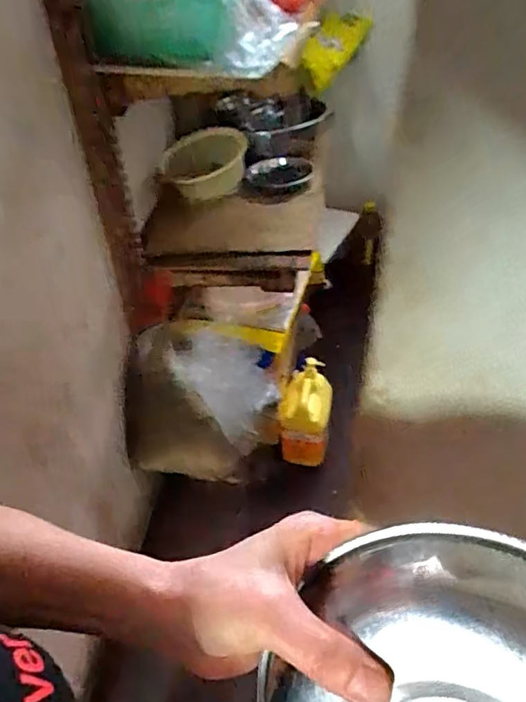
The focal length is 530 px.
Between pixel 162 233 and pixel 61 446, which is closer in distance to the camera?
pixel 61 446

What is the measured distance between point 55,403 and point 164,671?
0.583m

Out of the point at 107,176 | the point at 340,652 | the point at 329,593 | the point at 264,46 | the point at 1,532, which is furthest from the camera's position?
the point at 107,176

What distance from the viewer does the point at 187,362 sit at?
46.95 inches

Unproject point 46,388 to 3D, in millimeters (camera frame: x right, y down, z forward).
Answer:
(-388, 66, 943)

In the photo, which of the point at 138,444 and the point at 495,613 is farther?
the point at 138,444

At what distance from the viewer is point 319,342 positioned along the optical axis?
6.363 ft

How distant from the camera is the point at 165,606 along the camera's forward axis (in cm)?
24.5

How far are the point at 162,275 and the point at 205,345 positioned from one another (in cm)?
19.0

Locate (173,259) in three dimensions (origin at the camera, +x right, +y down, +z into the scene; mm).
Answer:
(-193, -196, 1133)

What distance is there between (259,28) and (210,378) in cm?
70.0

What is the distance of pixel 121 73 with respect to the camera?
81.0 cm

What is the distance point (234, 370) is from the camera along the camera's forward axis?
1.192m

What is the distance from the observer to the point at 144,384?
121.3 cm

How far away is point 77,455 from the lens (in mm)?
1066

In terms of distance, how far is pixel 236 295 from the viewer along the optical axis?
1.345 m

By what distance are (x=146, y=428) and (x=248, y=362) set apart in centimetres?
30.7

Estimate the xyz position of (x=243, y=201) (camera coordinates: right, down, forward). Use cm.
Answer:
(-4.6, -36.6, 128.2)

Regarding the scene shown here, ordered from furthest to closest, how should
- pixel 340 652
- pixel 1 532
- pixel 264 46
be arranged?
pixel 264 46 → pixel 1 532 → pixel 340 652

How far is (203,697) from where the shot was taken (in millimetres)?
1046

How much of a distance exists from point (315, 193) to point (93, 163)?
1.923 ft

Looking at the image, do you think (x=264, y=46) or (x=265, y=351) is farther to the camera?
(x=265, y=351)

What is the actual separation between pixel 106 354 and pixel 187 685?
68.9cm
